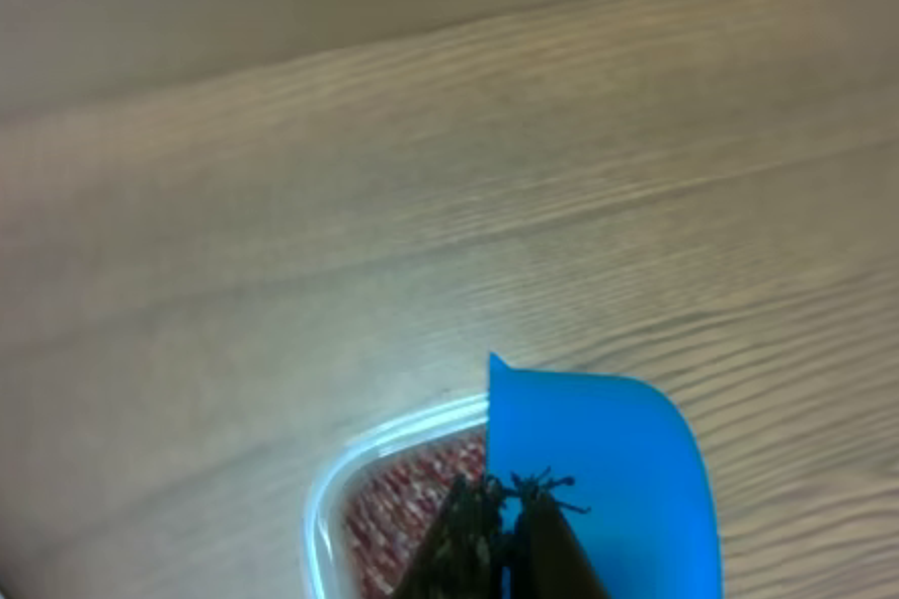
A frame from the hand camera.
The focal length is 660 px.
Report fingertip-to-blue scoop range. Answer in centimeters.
5.7cm
